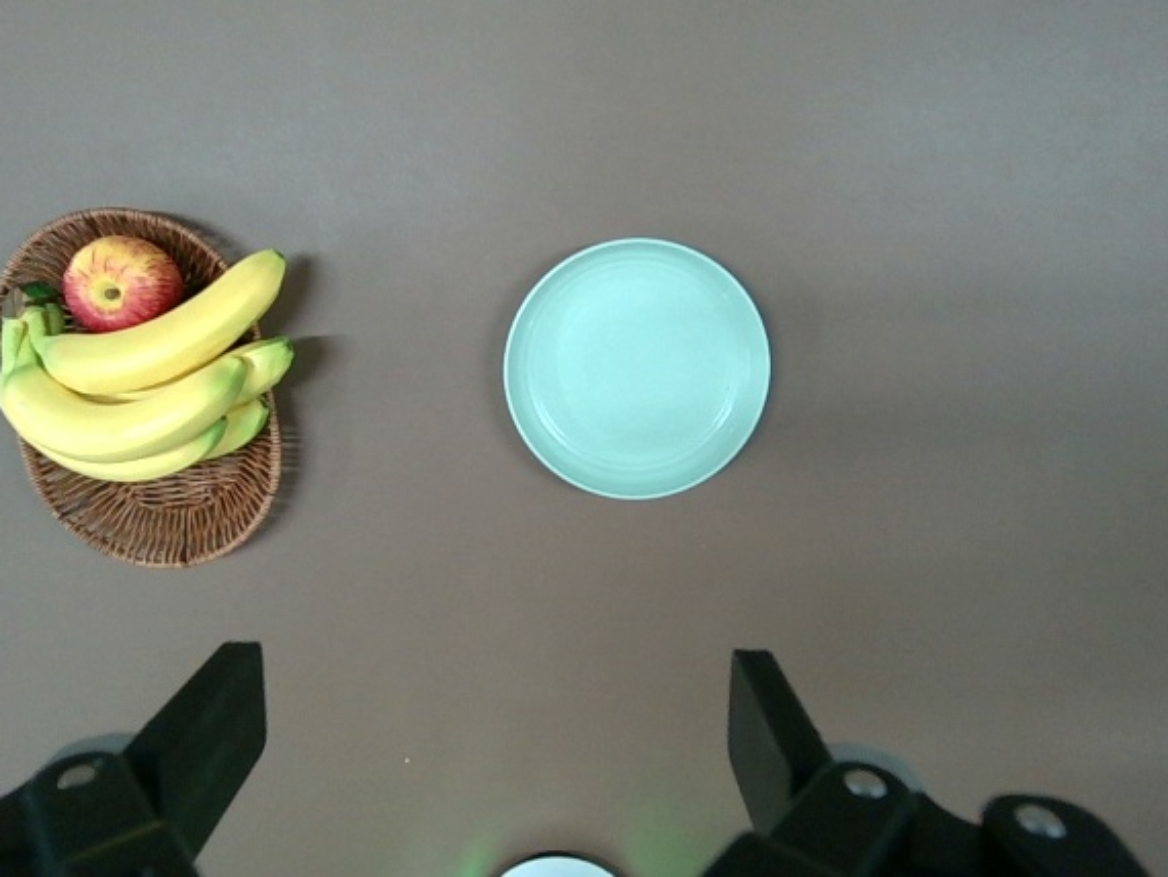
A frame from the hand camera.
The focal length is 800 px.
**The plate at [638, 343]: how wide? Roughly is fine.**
8 in.

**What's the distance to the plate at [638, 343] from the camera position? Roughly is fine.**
24 in.

